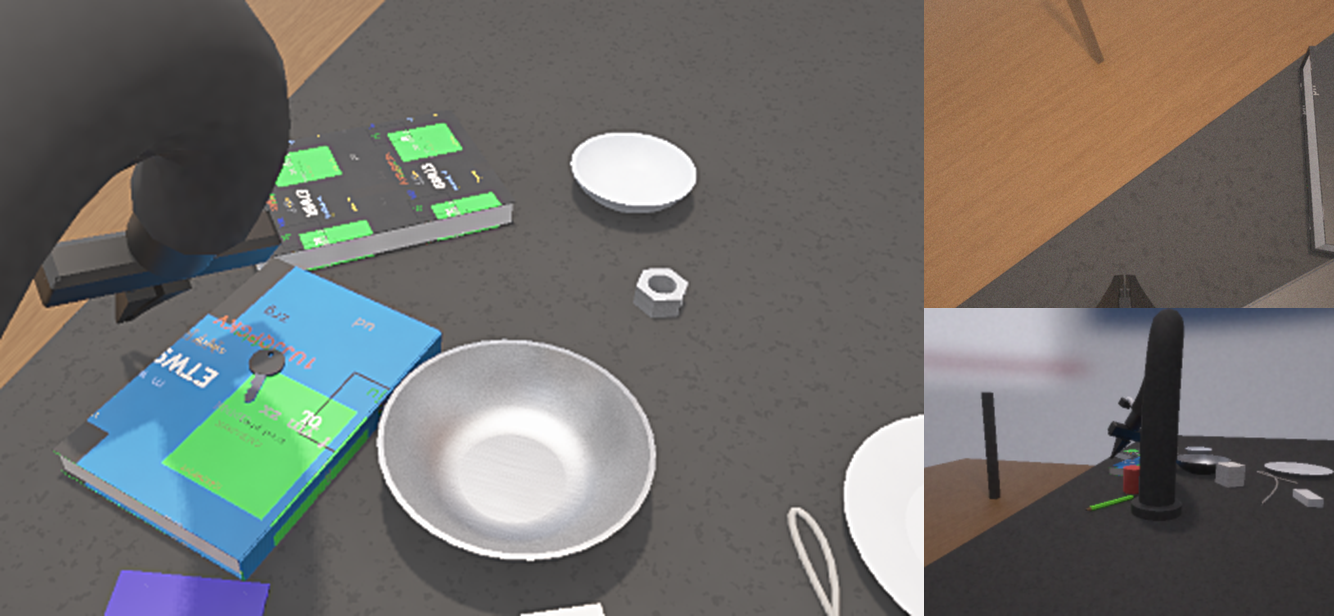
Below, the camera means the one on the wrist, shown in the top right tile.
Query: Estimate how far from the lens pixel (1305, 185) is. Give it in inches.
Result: about 6.8 in
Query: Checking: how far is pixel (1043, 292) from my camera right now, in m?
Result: about 0.176 m
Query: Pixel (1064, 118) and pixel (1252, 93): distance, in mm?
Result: about 1371 mm
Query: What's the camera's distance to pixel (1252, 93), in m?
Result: about 0.212 m
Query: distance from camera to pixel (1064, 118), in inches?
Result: about 59.1 in
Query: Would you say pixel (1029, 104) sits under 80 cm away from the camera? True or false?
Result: false
